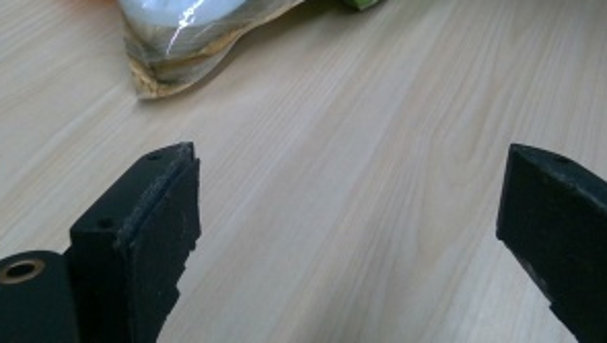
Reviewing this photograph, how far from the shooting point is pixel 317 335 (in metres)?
0.152

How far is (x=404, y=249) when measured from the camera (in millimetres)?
170

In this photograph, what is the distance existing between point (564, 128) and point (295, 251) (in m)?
0.143

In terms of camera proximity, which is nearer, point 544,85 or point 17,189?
point 17,189

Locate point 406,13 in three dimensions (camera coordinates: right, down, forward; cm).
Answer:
(6.0, -9.3, 25.6)

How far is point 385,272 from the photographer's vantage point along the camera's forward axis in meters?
0.165

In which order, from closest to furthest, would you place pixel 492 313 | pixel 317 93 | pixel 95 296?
pixel 95 296, pixel 492 313, pixel 317 93

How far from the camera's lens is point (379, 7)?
0.258 m

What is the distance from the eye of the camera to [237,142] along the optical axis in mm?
196

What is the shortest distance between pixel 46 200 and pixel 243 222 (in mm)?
78

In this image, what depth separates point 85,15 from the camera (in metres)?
0.242

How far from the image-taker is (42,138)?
0.635 ft

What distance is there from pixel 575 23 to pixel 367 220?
0.192 metres

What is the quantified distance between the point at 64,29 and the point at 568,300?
0.254 meters

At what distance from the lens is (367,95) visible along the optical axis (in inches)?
8.52

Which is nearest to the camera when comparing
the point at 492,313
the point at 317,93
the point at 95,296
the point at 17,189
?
the point at 95,296

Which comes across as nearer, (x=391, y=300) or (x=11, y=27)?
(x=391, y=300)

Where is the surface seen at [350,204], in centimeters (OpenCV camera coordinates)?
(1.9, 1.3, 18.1)

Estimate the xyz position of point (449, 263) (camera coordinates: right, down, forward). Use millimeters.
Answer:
(54, 34, 168)

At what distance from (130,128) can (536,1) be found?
0.249 metres

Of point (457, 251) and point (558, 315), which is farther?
point (457, 251)

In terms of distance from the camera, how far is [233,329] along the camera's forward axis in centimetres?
15.2

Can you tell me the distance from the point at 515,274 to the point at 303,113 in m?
0.110
